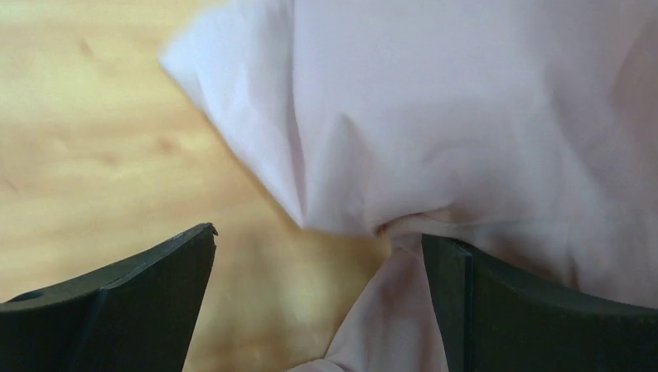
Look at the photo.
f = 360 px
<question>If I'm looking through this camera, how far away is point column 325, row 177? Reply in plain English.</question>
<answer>Relative to the camera, point column 325, row 177 sits at a depth of 0.16 m.</answer>
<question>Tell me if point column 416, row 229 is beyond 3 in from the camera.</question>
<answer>yes</answer>
